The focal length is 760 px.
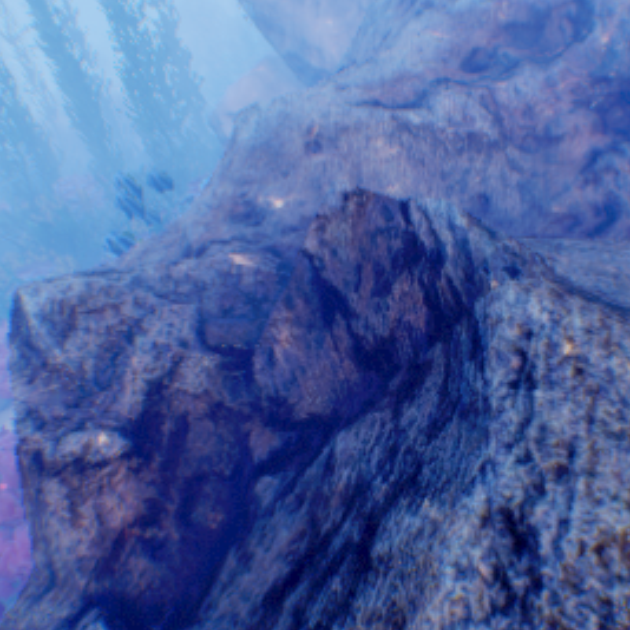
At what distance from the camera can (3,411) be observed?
43.0ft

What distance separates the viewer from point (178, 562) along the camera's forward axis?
5419 mm

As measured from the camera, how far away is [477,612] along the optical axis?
2.82m

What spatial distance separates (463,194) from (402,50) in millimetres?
2351

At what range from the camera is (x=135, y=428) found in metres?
5.56

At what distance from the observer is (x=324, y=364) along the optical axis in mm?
5646

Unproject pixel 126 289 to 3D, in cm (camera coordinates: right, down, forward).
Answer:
(-147, -18, 633)

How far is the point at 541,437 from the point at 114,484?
3124 millimetres

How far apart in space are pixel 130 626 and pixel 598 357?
323 cm

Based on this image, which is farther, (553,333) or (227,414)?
(227,414)

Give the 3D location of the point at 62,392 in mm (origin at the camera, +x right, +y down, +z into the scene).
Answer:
(-1787, 587, 5731)

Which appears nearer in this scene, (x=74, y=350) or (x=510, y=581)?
(x=510, y=581)

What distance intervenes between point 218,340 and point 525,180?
395 centimetres

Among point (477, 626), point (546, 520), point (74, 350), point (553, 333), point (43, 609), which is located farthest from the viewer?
point (74, 350)

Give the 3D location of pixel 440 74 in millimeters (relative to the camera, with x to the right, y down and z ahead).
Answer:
(1517, -2794, 8917)

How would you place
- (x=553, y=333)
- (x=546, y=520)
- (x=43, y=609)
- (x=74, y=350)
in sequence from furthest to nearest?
(x=74, y=350) > (x=43, y=609) > (x=553, y=333) > (x=546, y=520)

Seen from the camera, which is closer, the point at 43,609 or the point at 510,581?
the point at 510,581

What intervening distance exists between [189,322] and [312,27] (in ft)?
43.2

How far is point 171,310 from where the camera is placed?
6189 mm

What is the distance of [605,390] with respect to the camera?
11.0 feet

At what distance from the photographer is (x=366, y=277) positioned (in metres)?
5.32

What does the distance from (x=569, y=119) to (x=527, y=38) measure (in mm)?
2035

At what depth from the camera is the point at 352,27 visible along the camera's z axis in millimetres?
17348
